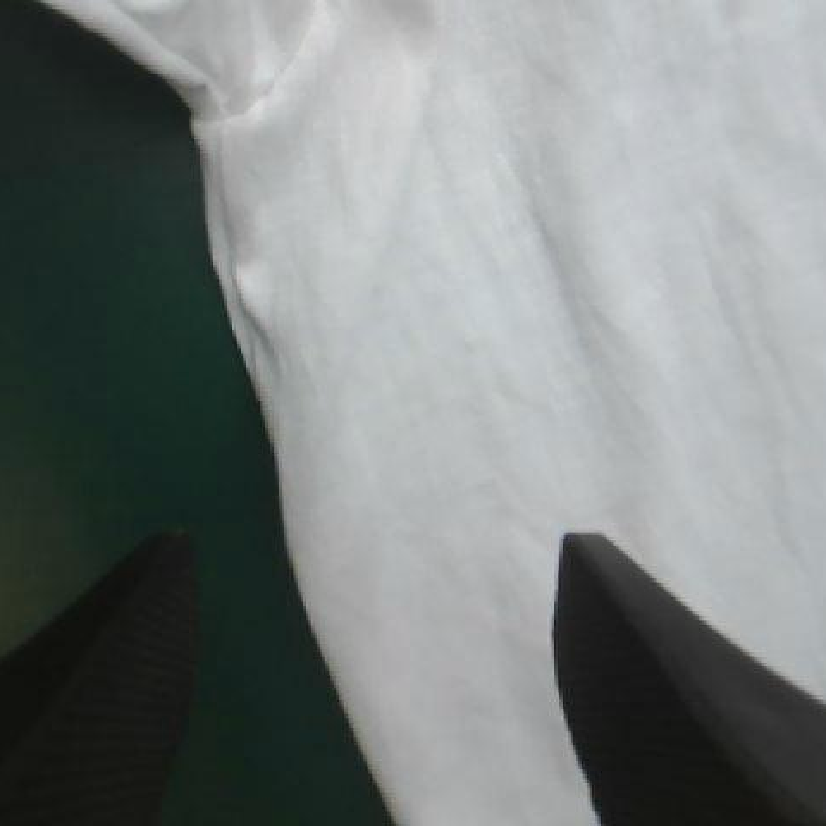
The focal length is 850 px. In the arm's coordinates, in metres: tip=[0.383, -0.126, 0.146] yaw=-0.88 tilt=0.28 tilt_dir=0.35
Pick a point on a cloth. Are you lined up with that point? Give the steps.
Cloth: pixel (575, 265)
Spot straight below the gripper: (354, 490)
Gap right in the picture ≈ 0.049 m
Gap up in the picture ≈ 0.047 m
Picture right, in the arm's axes = (cos(yaw), sin(yaw)) = (cos(-0.88), sin(-0.88)) = (0.637, -0.771)
Picture up, in the arm's axes = (-sin(yaw), cos(yaw)) = (0.771, 0.637)
Move = gap right × picture right + gap up × picture up = 0.049 × (0.637, -0.771) + 0.047 × (0.771, 0.637) = (0.067, -0.008) m
Goal = tip + move = (0.383, -0.126) + (0.067, -0.008) = (0.450, -0.134) m
Length of the move = √(0.067² + (-0.008)²) = 0.067 m
Lined up (within 0.02 m)? 0.067 ≥ 0.02, so no
